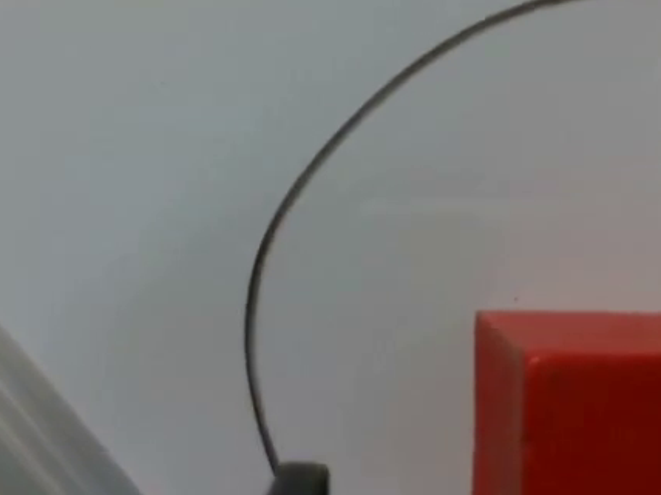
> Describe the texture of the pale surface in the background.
Smooth and plain, with faint reflections
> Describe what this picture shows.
A close-up of a pale, smooth surface with a thin dark curved line across it, a red block at the lower right, and a blurry greyish edge at the lower left.
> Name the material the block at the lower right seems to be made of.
Probably plastic or painted wood
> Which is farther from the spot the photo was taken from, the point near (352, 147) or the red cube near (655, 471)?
point near (352, 147)
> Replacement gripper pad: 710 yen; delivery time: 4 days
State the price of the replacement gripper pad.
710 yen
